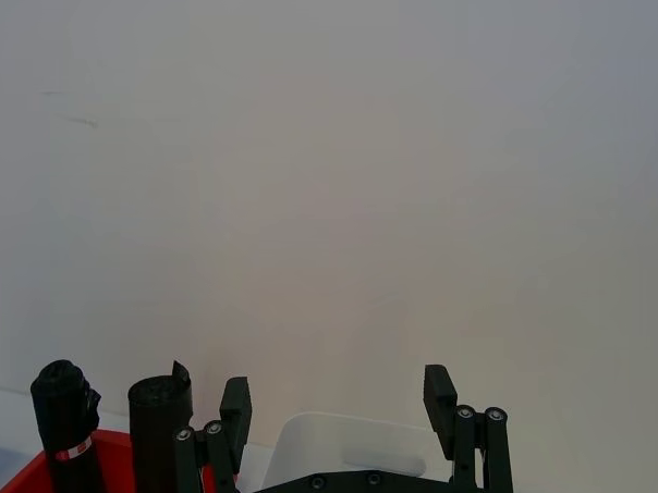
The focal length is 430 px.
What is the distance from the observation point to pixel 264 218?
0.41m

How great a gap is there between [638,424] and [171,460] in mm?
435

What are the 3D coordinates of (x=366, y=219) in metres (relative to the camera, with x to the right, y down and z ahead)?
(0.034, -0.025, 0.395)

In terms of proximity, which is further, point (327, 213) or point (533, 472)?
point (533, 472)

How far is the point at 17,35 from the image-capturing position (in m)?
0.40

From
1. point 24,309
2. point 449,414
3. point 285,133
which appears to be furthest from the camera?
point 24,309

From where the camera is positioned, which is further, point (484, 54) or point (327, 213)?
point (327, 213)

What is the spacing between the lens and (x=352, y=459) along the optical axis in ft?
1.32

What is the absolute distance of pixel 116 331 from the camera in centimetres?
48.7

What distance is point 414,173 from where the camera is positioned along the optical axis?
0.37 metres

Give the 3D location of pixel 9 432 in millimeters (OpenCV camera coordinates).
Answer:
(-370, 216, 488)

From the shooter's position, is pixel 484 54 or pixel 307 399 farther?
pixel 307 399

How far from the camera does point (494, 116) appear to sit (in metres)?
0.34

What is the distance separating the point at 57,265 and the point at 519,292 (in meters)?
0.48

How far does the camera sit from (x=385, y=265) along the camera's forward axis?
406 mm

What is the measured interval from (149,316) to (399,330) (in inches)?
10.74

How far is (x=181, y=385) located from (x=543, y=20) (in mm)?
394

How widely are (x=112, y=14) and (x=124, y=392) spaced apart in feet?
1.35

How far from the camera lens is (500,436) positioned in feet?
0.44

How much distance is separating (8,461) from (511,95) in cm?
61.2

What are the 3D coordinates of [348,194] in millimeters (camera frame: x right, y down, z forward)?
(17, -47, 390)

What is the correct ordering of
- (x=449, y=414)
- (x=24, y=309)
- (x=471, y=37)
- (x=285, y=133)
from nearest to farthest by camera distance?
(x=449, y=414), (x=471, y=37), (x=285, y=133), (x=24, y=309)

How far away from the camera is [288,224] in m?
0.41
